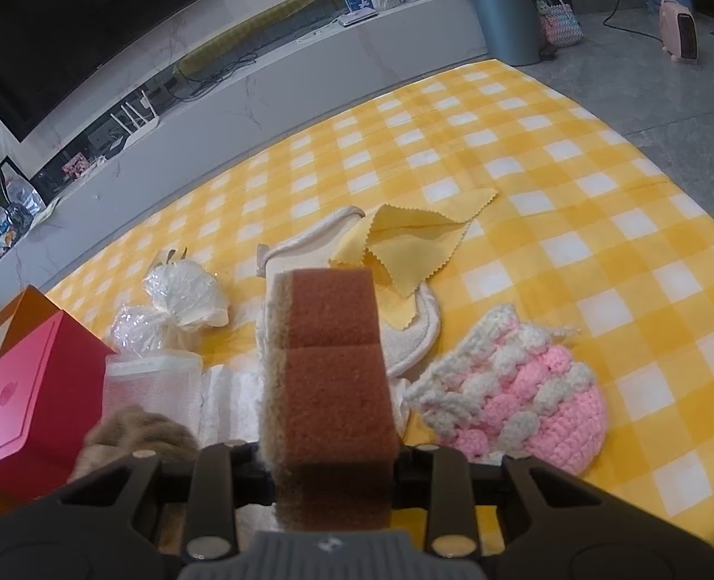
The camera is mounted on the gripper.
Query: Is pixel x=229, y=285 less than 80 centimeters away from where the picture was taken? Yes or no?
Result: yes
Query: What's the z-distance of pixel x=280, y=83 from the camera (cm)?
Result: 145.2 centimeters
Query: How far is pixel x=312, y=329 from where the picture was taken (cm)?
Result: 9.6 centimeters
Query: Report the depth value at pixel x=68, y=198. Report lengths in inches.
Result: 61.1 inches
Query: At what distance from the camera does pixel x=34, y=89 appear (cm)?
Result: 127.9 centimeters
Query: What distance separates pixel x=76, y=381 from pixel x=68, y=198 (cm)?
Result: 180.3 centimeters
